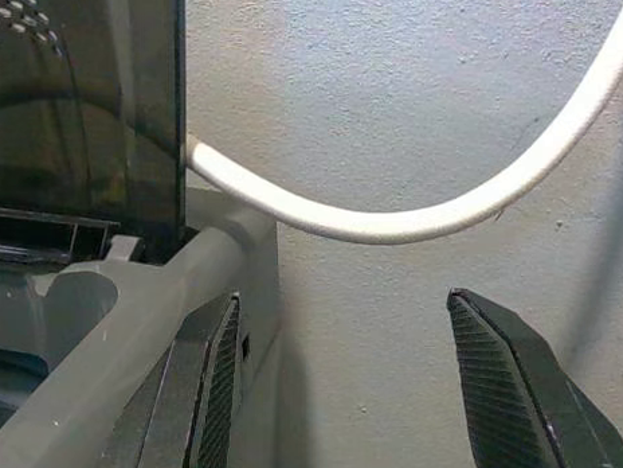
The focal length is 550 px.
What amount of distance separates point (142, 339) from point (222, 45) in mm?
278

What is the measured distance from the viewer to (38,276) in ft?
1.038

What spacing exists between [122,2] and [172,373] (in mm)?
252

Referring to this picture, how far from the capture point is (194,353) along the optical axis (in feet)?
0.283

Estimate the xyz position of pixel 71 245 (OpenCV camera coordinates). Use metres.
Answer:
(-0.140, 0.007, 0.311)

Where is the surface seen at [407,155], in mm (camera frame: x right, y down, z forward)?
(75, -61, 432)

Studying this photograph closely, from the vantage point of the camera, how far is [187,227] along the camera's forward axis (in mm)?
320

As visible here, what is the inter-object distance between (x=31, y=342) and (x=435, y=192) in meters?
0.310

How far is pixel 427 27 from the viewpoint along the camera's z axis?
397mm

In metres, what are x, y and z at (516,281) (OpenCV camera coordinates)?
(0.164, 0.038, 0.446)

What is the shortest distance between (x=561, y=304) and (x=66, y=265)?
0.369 meters

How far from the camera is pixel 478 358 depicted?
9.9 cm

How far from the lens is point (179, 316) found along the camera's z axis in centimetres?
25.8

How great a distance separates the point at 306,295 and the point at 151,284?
23.5 cm

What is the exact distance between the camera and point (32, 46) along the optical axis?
0.300m

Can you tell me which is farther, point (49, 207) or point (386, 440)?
point (386, 440)

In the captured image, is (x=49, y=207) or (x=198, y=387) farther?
(x=49, y=207)

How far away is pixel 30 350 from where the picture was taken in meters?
0.345

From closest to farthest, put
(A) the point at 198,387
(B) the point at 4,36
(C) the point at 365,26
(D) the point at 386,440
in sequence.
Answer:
(A) the point at 198,387
(B) the point at 4,36
(C) the point at 365,26
(D) the point at 386,440

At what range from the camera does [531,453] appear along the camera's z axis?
75mm

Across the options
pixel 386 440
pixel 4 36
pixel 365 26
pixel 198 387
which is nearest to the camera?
pixel 198 387

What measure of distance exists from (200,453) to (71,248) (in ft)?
0.886
